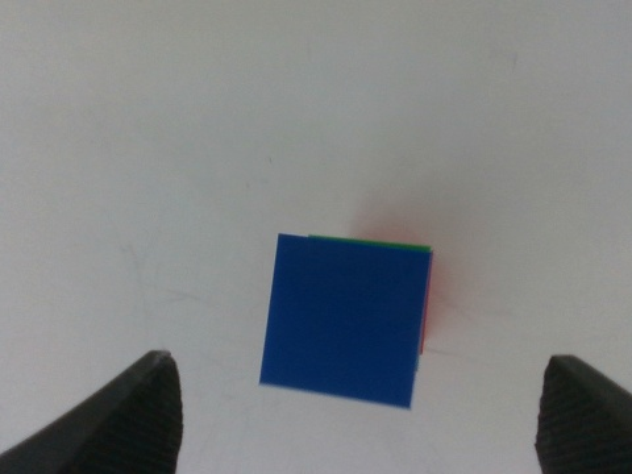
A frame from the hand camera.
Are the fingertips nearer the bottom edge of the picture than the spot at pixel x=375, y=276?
yes
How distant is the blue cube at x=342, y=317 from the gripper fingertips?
3.2 inches
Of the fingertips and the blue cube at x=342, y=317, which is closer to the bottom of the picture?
the fingertips
